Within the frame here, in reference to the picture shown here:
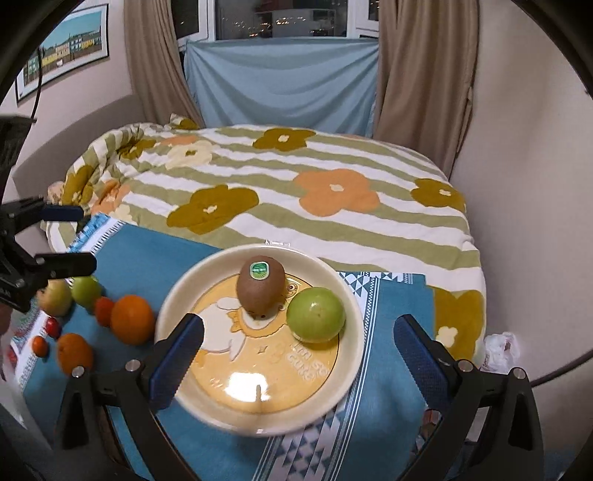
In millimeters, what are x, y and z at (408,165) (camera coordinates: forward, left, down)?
(849, -478, -378)

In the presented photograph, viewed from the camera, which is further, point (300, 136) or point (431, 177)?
point (300, 136)

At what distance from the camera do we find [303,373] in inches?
7.57

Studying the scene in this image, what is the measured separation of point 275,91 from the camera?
116.6 centimetres

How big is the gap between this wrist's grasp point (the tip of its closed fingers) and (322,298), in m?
0.066

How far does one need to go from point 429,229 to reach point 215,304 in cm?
59.3

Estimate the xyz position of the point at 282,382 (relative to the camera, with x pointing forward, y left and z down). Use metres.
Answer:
(0.187, 0.014, 0.120)

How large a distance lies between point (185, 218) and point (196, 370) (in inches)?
22.26

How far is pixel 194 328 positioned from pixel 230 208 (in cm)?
60.3

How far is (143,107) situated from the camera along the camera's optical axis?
1153 mm

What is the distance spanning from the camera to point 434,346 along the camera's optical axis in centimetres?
7.3

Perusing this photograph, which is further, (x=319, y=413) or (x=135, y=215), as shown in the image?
(x=135, y=215)

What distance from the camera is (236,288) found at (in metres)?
0.230

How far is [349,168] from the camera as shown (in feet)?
2.614

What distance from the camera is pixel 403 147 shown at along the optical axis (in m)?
1.019

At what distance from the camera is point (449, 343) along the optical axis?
0.365 m

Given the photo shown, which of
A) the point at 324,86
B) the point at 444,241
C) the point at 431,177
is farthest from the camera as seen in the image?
the point at 324,86

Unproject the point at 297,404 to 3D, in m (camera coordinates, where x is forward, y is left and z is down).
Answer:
(0.170, 0.000, 0.135)

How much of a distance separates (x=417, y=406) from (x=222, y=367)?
0.195 meters

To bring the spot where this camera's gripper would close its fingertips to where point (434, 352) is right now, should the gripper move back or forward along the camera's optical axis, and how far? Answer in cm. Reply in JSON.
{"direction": "back", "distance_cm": 5.9}

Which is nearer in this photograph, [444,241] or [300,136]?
[444,241]

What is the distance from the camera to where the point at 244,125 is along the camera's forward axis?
1.096 meters

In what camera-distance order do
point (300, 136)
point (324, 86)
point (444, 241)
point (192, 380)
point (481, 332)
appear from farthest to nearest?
1. point (324, 86)
2. point (300, 136)
3. point (444, 241)
4. point (481, 332)
5. point (192, 380)

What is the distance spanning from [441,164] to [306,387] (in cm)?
134.4

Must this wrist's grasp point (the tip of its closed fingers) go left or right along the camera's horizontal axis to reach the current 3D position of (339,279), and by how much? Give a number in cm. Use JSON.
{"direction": "right", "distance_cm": 4.2}

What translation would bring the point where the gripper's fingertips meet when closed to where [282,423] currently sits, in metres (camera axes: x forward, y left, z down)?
(0.012, 0.013, 0.097)

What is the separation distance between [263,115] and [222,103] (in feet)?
1.054
